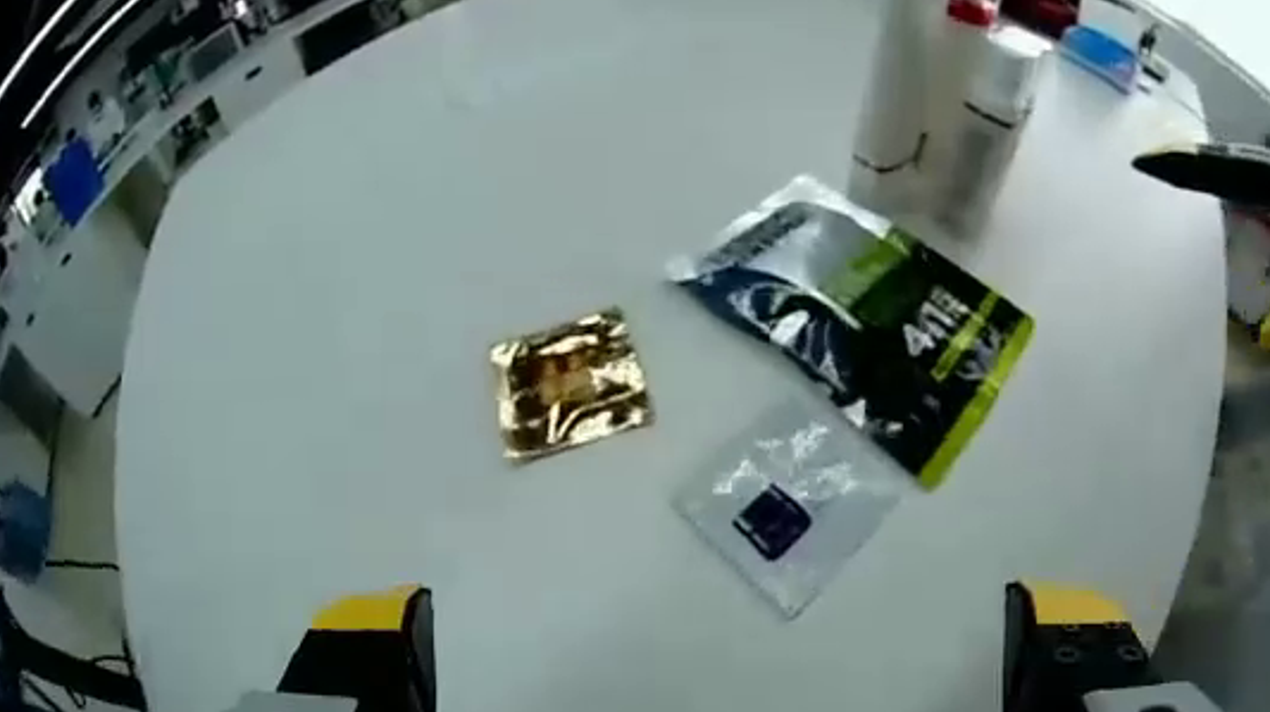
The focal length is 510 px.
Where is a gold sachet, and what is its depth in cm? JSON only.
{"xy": [575, 386], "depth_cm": 20.9}
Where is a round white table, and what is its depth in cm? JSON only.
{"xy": [370, 244], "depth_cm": 27.0}
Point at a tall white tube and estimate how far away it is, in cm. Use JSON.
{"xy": [897, 46], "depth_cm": 18.1}
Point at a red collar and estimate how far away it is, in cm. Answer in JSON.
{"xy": [973, 10], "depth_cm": 18.2}
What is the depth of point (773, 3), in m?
0.516
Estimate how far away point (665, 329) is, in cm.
22.5
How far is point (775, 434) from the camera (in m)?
0.197
